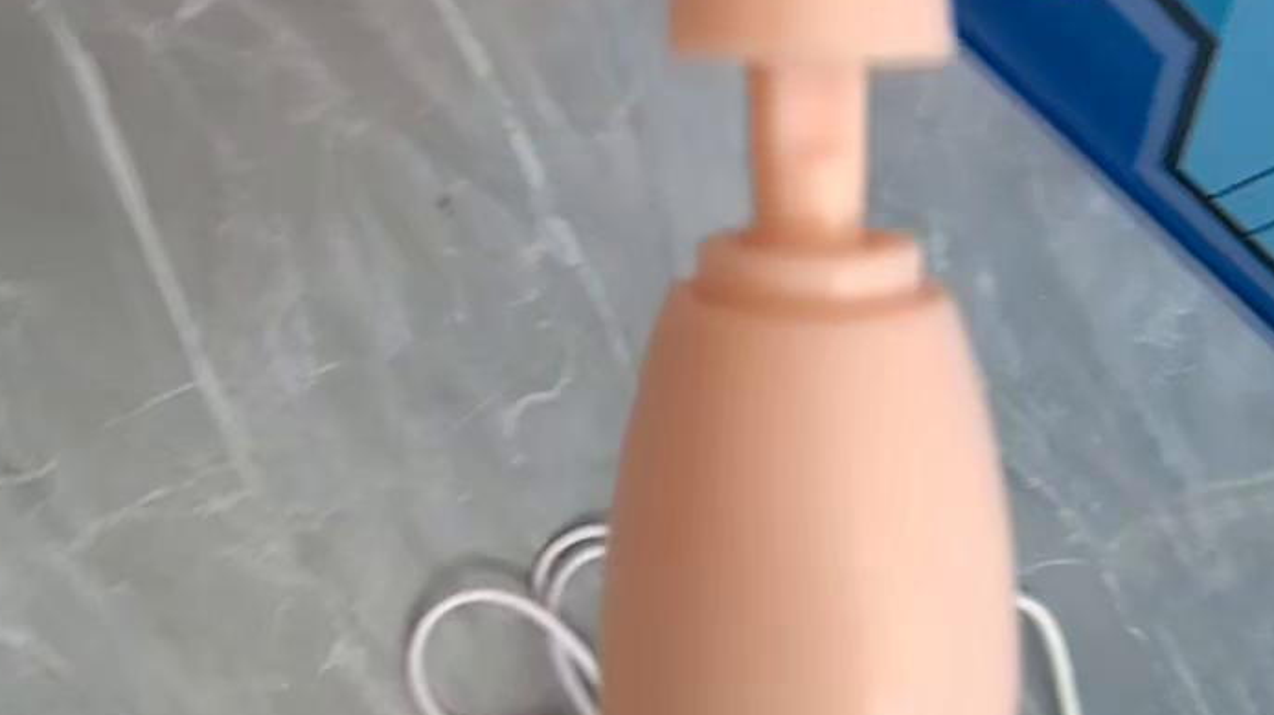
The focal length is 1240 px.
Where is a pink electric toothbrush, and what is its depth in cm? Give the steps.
Pixel: (811, 578)
Endpoints: (622, 548), (1010, 548)
Size in the image = 1010 - 622 = 388 px
Actual size ≈ 1.9 cm
Depth = focal length * actual size / size in the image = 1240 * 1.9 / 388 = 6.1 cm
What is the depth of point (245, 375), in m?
0.355
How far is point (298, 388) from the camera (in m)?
0.364
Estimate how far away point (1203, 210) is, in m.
0.703
